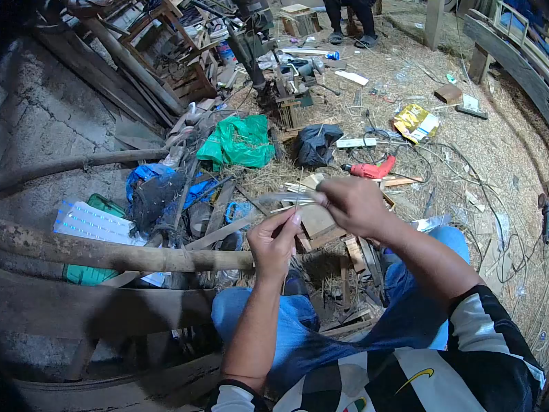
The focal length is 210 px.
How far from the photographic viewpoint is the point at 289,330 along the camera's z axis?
0.427m

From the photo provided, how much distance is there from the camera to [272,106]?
1.052 meters

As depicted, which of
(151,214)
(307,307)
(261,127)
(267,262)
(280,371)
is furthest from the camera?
(261,127)

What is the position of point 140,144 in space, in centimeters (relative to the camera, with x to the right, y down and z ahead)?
(-92.1, -42.0, 119.7)

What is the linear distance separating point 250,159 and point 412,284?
812 millimetres

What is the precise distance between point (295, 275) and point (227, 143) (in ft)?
2.203

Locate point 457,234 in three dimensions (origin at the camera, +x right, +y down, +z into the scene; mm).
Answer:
(391, 59, 324)

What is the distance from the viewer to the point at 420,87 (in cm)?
97.9

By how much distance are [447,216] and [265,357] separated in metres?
0.931

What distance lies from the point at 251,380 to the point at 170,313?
60.0cm

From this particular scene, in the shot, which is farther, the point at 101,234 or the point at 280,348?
the point at 101,234

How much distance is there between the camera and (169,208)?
33.86 inches

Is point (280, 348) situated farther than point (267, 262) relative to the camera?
Yes

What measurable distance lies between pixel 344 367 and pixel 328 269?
0.504m

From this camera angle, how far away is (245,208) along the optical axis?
3.229ft

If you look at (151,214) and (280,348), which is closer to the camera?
(280,348)

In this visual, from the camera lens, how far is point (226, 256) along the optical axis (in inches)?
31.34

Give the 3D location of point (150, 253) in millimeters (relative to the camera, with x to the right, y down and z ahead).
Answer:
(-385, 142, 559)

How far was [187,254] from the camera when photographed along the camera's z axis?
67.2cm

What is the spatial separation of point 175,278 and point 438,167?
1406mm

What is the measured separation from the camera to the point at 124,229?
83.6 cm

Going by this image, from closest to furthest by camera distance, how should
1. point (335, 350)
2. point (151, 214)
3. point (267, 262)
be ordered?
point (267, 262)
point (335, 350)
point (151, 214)

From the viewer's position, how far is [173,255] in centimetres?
62.7
